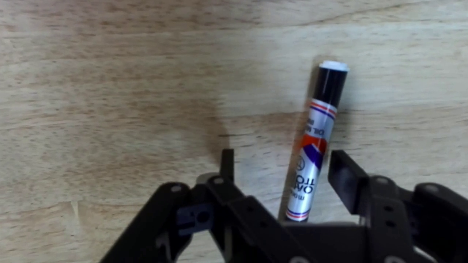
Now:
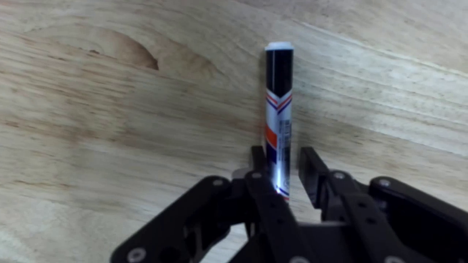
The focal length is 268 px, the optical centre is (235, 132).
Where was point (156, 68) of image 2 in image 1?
hidden
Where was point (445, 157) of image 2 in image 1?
out of view
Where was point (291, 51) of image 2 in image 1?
moved
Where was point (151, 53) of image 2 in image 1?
hidden
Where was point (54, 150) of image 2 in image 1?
out of view
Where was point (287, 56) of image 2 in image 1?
moved
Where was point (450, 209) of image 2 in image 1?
on the gripper
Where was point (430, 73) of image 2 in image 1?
out of view
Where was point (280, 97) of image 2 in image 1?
moved
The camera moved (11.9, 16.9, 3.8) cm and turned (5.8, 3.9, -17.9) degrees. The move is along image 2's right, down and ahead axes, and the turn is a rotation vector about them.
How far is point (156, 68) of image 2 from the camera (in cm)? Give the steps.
Same point in image 1: hidden, so can't triangulate
Depth by eye ~ 16.2 cm
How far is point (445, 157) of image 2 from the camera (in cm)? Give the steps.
Same point in image 1: out of view, so can't triangulate
Depth by eye ~ 18.4 cm
